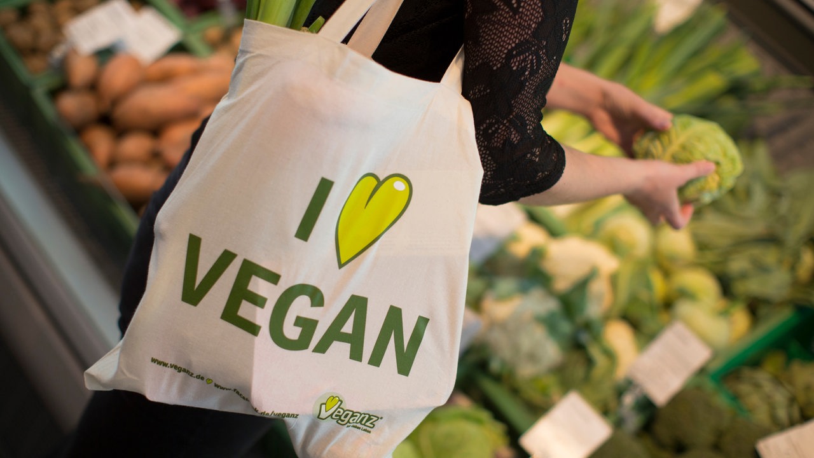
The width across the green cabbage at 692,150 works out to 12.6 centimetres.
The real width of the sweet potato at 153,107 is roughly 7.8 centimetres.
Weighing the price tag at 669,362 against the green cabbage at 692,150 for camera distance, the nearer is the green cabbage.
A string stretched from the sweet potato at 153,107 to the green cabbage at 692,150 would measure 85.0 centimetres.
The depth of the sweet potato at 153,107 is 123.4 centimetres.
